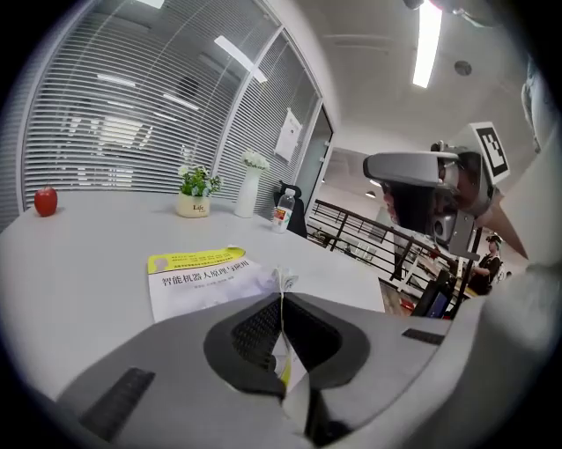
Query: Give me the depth of pixel (399, 273). (in centimeters)
Result: approx. 199 centimetres
Query: Tell me if the book is beyond 10 centimetres from the camera. Answer yes or no. (Use "NOT_FOUND" if it's out of view.)
Result: yes
Query: Tell me if pixel (393, 304) is beyond 300 centimetres from the camera. Answer yes or no.
Result: no
